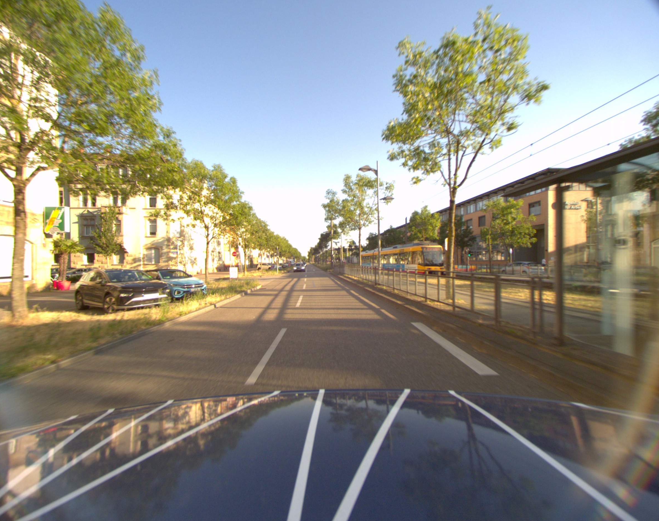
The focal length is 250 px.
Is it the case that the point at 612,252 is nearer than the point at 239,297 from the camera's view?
Yes

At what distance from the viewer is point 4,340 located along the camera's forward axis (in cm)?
549

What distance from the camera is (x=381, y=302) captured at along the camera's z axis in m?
9.74

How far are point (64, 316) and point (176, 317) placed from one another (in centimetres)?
501

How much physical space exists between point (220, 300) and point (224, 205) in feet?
35.1

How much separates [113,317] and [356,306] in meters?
8.11

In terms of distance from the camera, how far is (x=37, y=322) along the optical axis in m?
6.88

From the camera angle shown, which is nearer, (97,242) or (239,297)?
(239,297)

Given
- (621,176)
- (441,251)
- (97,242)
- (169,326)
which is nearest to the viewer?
(621,176)

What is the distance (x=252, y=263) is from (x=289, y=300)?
6648 centimetres

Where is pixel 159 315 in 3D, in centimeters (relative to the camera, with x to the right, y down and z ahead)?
(-494, 158, 712)

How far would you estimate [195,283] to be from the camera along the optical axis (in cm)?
1185

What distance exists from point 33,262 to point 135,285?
12.1 metres

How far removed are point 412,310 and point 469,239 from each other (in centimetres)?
4362

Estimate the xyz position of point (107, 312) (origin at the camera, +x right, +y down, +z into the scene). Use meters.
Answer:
(-7.62, 1.80, 8.39)

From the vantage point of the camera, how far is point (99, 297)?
28.2 feet

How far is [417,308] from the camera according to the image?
771 centimetres

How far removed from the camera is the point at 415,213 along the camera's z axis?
33.8m

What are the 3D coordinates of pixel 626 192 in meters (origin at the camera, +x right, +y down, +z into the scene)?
(3.30, -0.76, 2.92)

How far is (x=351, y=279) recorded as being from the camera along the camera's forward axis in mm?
19239

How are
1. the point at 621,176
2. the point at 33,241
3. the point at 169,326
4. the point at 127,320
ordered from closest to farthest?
1. the point at 621,176
2. the point at 169,326
3. the point at 127,320
4. the point at 33,241

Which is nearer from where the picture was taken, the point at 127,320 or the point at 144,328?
the point at 144,328

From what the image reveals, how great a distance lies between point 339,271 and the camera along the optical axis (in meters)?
28.6
